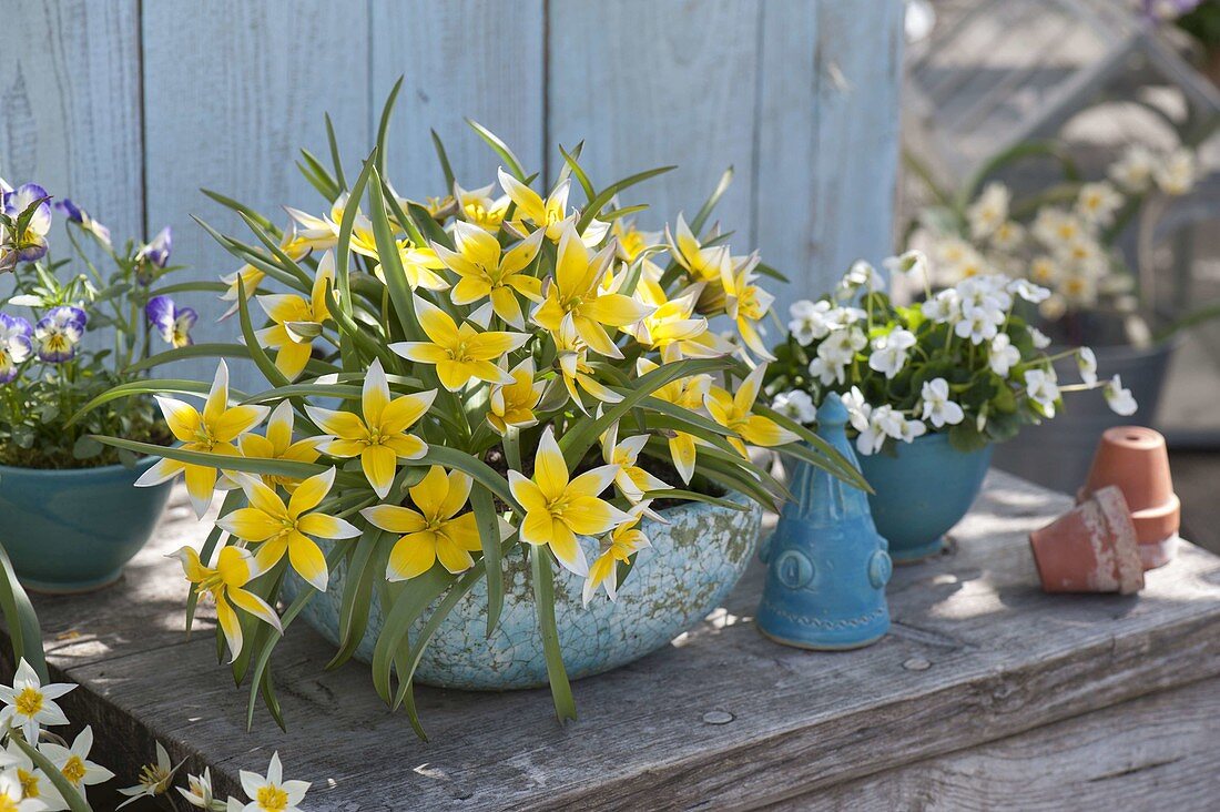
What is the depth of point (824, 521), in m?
2.082
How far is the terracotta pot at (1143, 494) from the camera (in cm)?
223.0
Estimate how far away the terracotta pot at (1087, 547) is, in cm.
216.6
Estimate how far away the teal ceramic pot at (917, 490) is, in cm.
218.7
